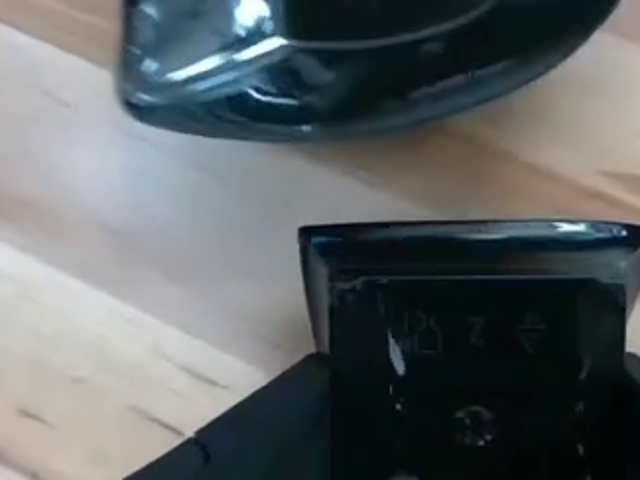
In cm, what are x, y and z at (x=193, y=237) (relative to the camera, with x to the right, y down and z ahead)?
(-2.5, 0.0, 13.8)

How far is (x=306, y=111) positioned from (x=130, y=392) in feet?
0.250

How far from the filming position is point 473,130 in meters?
0.121

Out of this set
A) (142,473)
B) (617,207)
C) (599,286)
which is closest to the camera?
(142,473)

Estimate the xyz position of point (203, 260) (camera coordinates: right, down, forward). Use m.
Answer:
(-0.023, 0.004, 0.138)

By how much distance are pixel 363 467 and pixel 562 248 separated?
0.045 metres

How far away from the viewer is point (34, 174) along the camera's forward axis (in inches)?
5.85

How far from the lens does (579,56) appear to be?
0.379 ft

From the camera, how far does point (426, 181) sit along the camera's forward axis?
12.4cm

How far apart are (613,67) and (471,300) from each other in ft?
0.184

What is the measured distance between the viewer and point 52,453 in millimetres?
148

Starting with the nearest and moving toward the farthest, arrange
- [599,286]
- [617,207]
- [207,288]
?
[599,286] → [617,207] → [207,288]

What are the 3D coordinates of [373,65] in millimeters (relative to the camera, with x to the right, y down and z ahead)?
(8, -26, 98)

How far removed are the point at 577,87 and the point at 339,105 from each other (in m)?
0.048

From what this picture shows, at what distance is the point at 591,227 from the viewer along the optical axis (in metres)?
0.094

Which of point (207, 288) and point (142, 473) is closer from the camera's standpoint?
point (142, 473)

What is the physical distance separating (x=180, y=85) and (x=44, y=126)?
5.3cm

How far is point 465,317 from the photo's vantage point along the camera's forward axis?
3.67 inches

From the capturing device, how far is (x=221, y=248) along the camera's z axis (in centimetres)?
13.6

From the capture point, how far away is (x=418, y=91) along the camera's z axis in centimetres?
9.8

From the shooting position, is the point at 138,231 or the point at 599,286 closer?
the point at 599,286

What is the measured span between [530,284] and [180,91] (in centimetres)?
6.4
